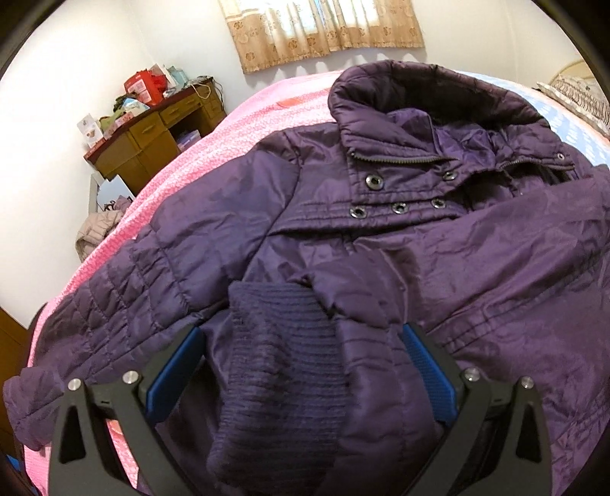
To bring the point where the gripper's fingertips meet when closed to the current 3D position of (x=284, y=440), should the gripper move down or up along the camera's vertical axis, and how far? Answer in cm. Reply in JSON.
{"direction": "down", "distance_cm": 2.2}

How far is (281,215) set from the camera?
0.145m

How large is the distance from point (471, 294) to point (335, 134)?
14.8cm

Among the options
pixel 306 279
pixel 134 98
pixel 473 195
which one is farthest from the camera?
pixel 134 98

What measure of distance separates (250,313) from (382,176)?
11.8cm

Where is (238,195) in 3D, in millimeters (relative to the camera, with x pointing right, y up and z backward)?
(-42, 44, -161)

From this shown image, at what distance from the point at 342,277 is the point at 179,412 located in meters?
0.095

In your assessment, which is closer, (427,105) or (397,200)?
(397,200)

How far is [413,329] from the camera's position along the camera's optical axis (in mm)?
86

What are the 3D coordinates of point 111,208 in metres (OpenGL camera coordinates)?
(-1.261, 0.332, -1.187)

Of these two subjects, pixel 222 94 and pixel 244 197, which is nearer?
pixel 244 197

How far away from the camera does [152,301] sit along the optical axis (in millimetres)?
112

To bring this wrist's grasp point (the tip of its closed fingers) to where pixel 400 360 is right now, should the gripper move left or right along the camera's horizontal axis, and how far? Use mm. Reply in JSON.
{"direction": "right", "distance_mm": 41}

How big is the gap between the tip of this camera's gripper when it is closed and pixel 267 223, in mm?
59

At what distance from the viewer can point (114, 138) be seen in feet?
3.002

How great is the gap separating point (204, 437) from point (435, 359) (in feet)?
0.321

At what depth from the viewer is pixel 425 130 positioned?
0.163 metres

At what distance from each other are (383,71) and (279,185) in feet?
0.563

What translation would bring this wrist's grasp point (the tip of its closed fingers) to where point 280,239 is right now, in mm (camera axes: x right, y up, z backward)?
(-9, 44, 0)

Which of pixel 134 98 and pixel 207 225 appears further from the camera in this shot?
pixel 134 98

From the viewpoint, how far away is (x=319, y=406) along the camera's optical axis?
0.066 meters

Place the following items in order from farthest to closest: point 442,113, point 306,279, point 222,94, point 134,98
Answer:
1. point 222,94
2. point 134,98
3. point 442,113
4. point 306,279

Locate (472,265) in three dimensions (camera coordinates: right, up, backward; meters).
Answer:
(0.084, -0.004, -0.089)

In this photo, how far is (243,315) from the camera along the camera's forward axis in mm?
88

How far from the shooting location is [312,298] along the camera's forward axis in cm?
9.7

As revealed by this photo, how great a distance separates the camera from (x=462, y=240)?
0.331 feet

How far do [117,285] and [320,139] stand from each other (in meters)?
0.188
